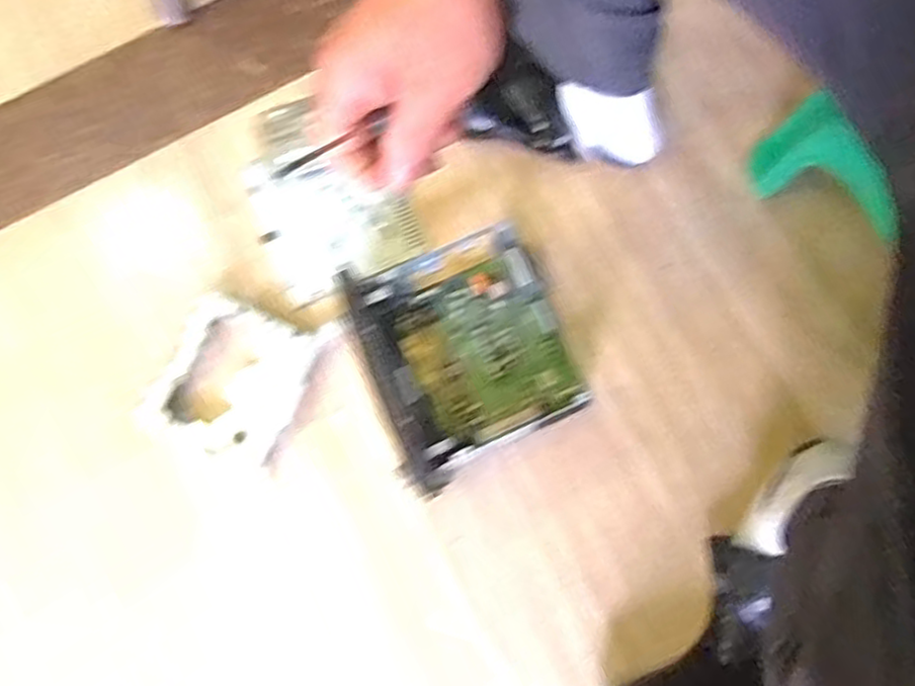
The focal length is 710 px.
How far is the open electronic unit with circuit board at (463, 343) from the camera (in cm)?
66.1
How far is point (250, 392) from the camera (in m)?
0.692
